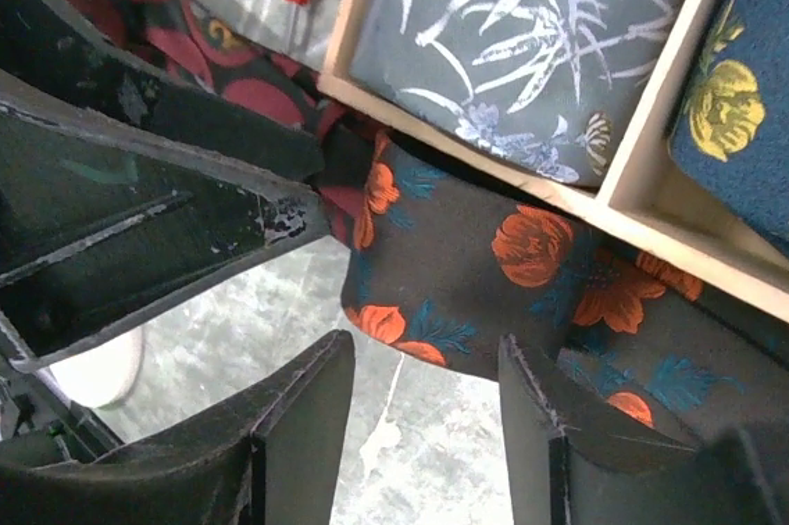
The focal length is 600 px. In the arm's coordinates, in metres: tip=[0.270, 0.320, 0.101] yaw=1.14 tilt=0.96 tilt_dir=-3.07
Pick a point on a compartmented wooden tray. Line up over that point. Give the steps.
Compartmented wooden tray: pixel (734, 264)
Where the gripper would land: (481, 328)
Error right in the picture ≈ 0.062 m
Error up in the picture ≈ 0.020 m
Picture right, in the arm's axes = (cos(yaw), sin(yaw)) = (cos(1.14), sin(1.14)) = (0.418, 0.909)
Picture up, in the arm's axes = (-sin(yaw), cos(yaw)) = (-0.909, 0.418)
Move = error right × picture right + error up × picture up = 0.062 × (0.418, 0.909) + 0.020 × (-0.909, 0.418) = (0.008, 0.065) m
Target = tip + move = (0.270, 0.320) + (0.008, 0.065) = (0.278, 0.385) m
Distance to move = √(0.008² + 0.065²) = 0.065 m
Lined up to begin with (within 0.02 m)? 0.065 ≥ 0.02, so no
